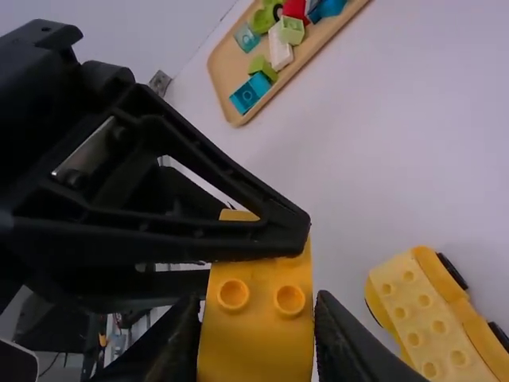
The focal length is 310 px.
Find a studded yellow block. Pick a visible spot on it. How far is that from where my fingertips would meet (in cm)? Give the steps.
Where the fingertips would meet: at (257, 309), depth: about 9.5 cm
Studded yellow block: at (259, 317), depth: about 8.2 cm
Forward = object depth - fingertip depth = 8.2 - 9.5 = -1.3 cm
Right of the fingertips: about 0.0 cm
Down from the fingertips: about -0.2 cm
Distance = sqrt(forward^2 + right^2 + down^2) = sqrt((-1.3)^2 + 0.0^2 + (-0.2)^2) = 1.3 cm
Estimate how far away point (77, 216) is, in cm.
7.8
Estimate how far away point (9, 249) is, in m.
0.086
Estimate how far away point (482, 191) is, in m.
0.221
